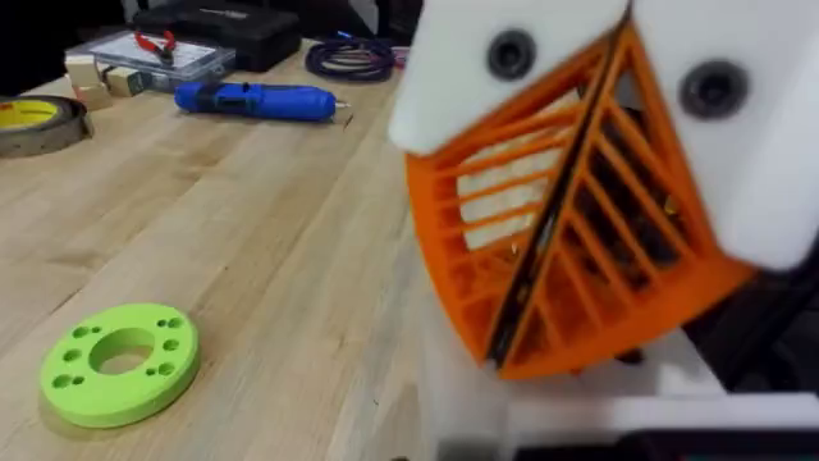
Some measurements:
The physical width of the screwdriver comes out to 43 mm.
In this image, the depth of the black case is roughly 763 mm.
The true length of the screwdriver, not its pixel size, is 206 mm.
